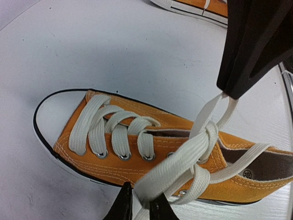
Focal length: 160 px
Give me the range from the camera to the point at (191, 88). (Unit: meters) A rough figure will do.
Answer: 0.20 m
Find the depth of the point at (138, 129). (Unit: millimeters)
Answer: 104 mm
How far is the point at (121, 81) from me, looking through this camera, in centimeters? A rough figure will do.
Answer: 20 cm
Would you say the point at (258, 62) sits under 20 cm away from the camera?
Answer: yes
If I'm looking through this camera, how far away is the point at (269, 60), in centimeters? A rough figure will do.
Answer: 7 cm
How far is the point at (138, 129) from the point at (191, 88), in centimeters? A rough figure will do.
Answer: 12 cm
